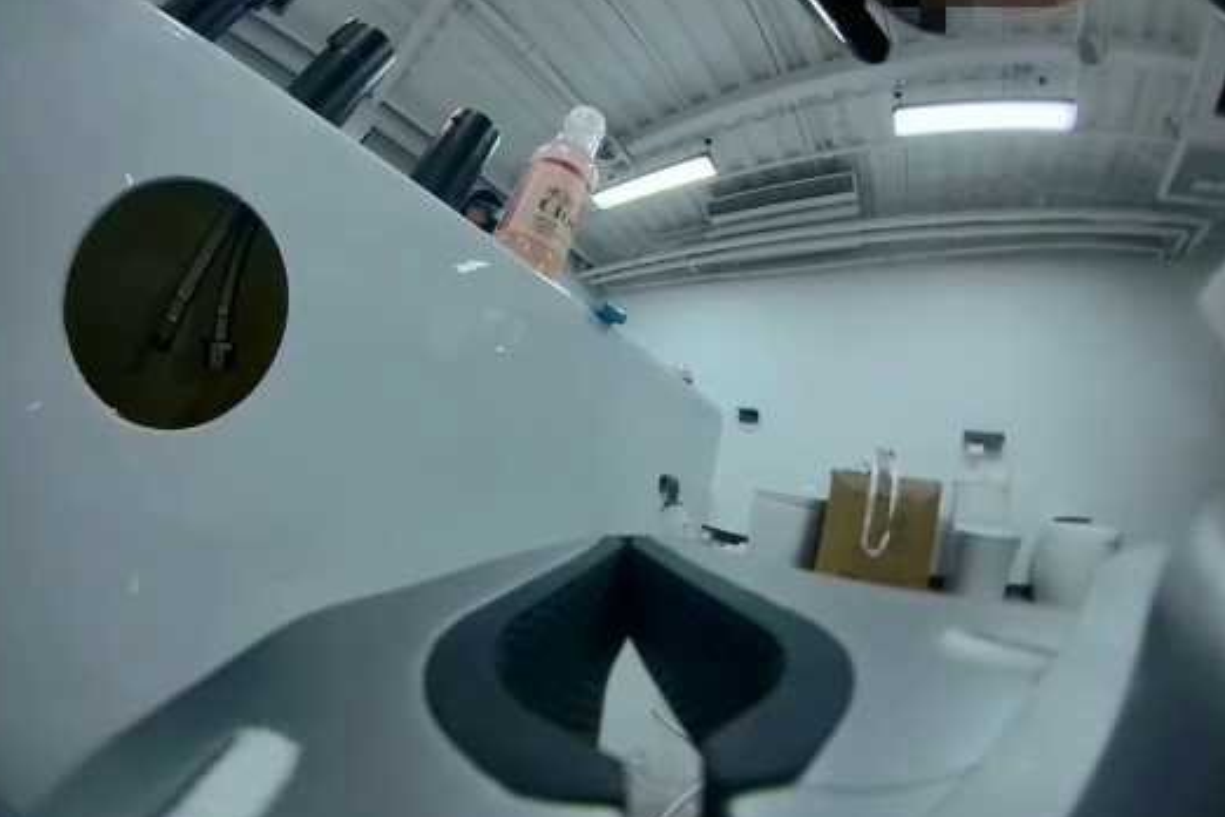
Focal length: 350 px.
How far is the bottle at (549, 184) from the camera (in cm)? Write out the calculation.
Actual size: about 5.6 cm
Edge pixels: (524, 174), (588, 200)
Size in the image = sqrt((588 - 524)^2 + (200 - 174)^2) = 69 px
Distance from the camera = focal length * actual size / size in the image = 350 * 5.6 / 69 = 28.4 cm
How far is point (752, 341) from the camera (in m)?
3.009
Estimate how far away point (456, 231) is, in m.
0.194
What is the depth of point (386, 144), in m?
2.633
